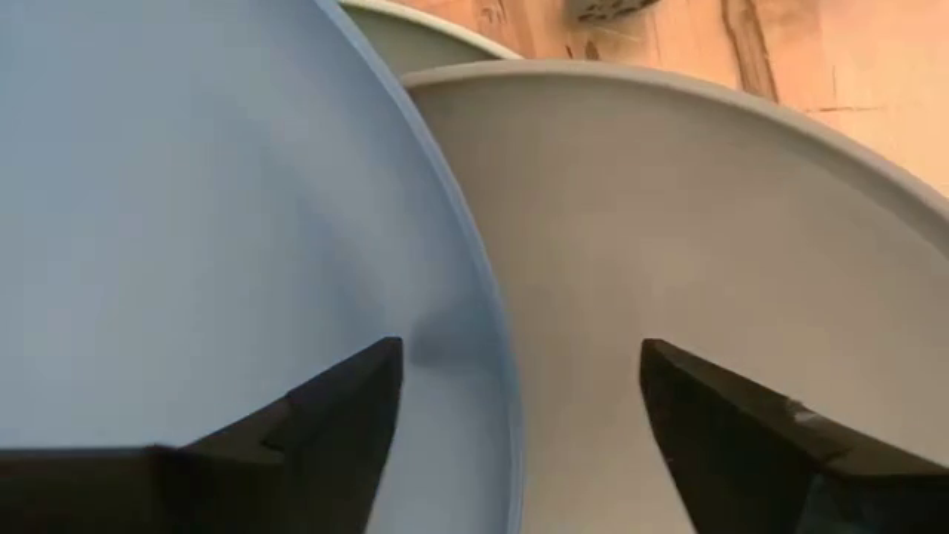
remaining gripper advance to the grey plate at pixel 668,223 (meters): 0.023
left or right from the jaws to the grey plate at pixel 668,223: right
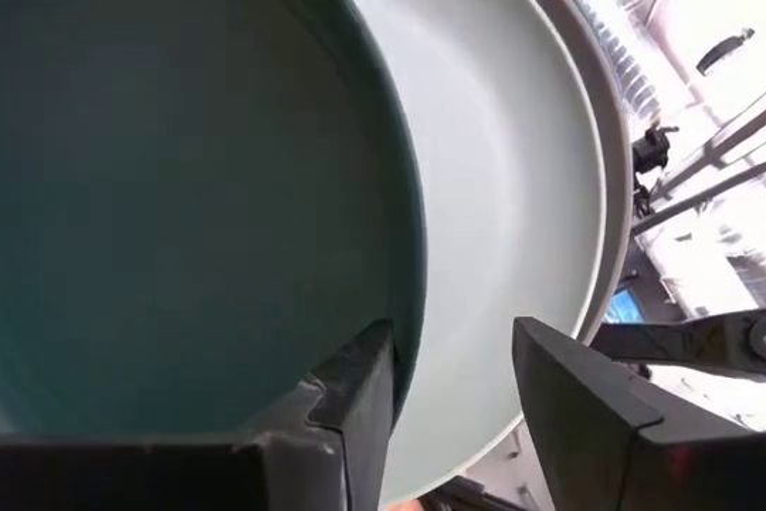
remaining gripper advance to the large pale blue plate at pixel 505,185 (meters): 0.093
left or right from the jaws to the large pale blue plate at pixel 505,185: right
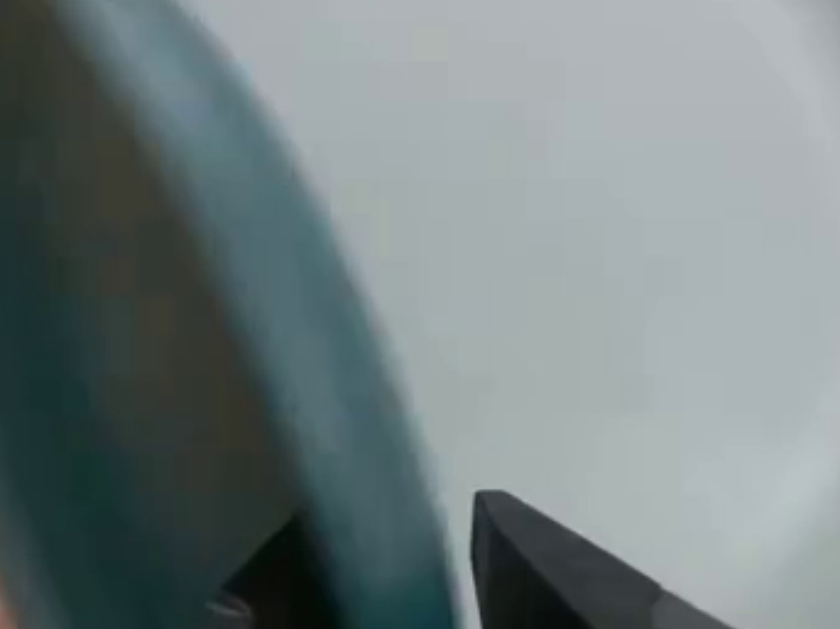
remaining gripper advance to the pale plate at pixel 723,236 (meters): 0.064
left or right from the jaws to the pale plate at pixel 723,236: right
